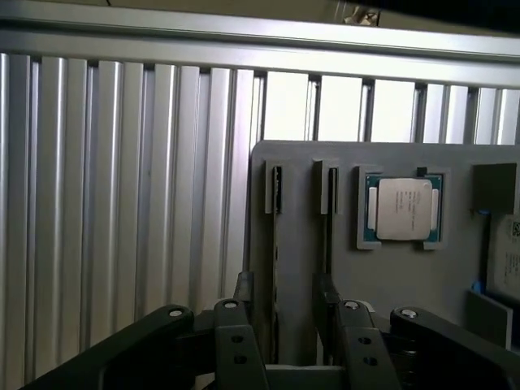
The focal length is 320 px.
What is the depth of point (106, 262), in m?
0.234
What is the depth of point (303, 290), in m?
0.233
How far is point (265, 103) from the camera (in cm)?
23.4
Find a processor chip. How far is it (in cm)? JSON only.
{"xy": [403, 218], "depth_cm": 21.9}
